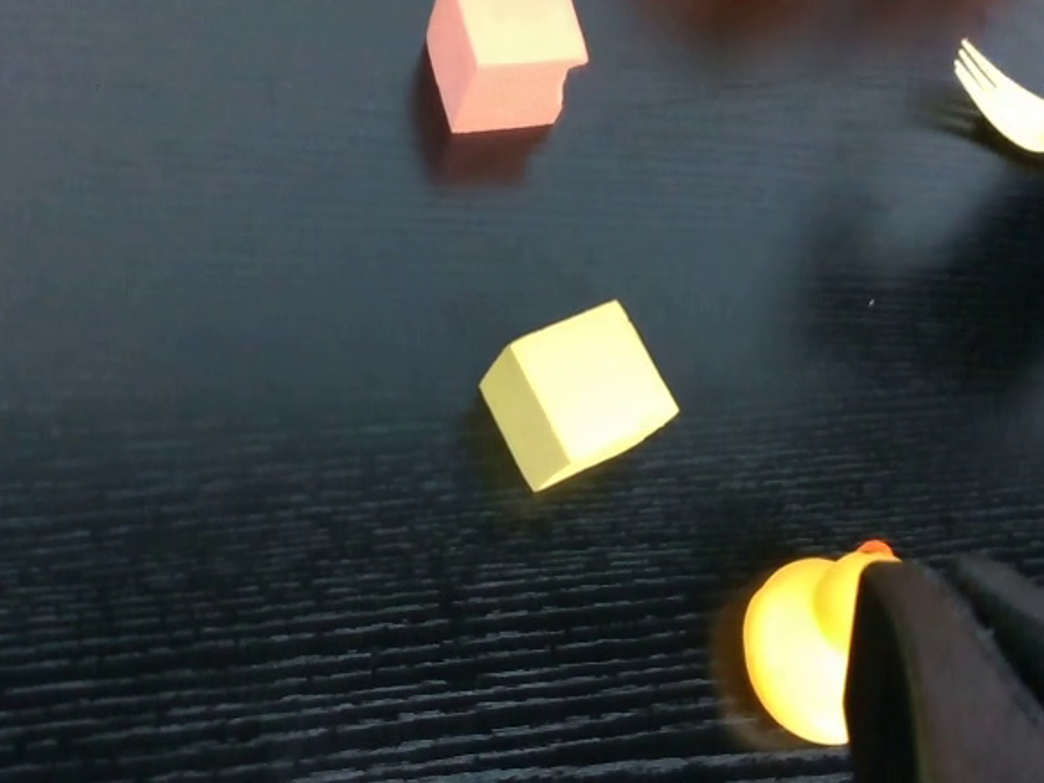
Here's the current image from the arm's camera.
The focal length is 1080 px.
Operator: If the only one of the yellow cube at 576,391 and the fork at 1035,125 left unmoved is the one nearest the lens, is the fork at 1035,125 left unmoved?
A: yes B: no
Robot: B
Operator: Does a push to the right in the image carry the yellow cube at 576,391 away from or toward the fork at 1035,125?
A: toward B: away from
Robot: A
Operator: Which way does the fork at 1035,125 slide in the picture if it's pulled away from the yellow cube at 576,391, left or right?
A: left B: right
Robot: B
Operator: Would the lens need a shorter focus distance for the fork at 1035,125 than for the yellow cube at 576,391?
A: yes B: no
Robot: B
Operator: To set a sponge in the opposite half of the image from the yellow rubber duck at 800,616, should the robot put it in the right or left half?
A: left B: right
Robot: A
